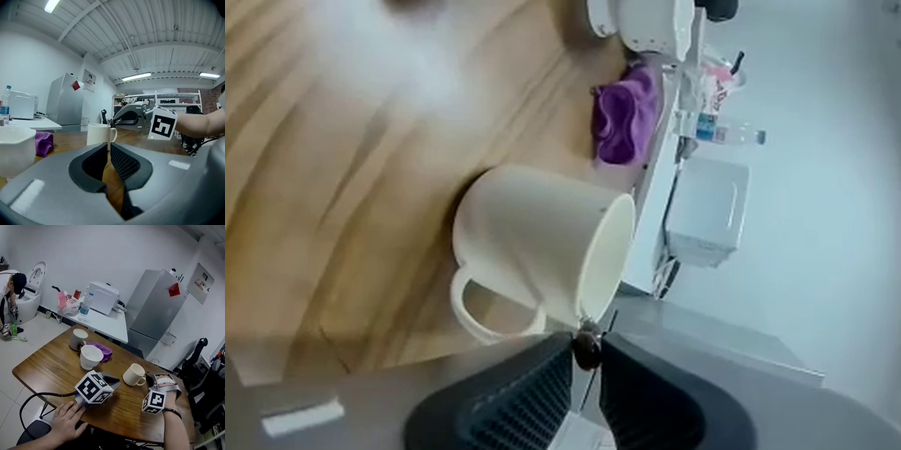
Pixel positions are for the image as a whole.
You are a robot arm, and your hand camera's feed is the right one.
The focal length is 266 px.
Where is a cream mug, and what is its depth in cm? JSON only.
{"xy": [543, 269], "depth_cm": 12.0}
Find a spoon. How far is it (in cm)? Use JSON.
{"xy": [585, 345], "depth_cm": 10.5}
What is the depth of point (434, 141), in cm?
12.5
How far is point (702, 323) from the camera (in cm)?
105.4
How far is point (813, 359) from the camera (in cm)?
108.1
